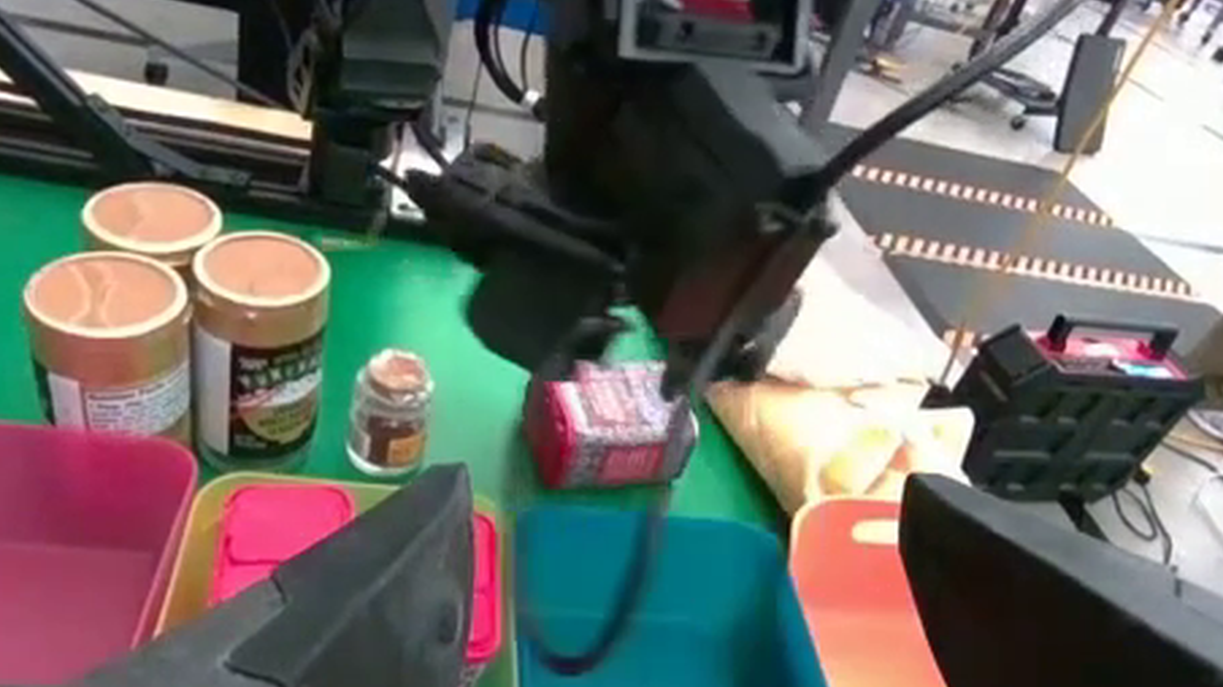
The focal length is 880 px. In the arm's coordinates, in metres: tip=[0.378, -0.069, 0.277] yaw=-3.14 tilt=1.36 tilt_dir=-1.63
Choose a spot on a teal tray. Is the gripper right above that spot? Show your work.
Teal tray: pixel (645, 674)
Where the gripper would land: below the image
Error right in the image: about 0.078 m
Error up in the image: about 0.183 m
Image right, in the arm's axes = (cos(yaw), sin(yaw)) = (cos(-3.14), sin(-3.14)) = (-1.000, -0.002)
Image up, in the arm's axes = (-sin(yaw), cos(yaw)) = (0.002, -1.000)
Move = error right * image right + error up * image up = 0.078 * (-1.000, -0.002) + 0.183 * (0.002, -1.000) = (-0.078, -0.183) m
Target = tip + move = (0.378, -0.069) + (-0.078, -0.183) = (0.300, -0.252) m
Distance to move = sqrt((-0.078)^2 + (-0.183)^2) = 0.199 m
Lined up (within 0.02 m)? 0.199 >= 0.02, so no
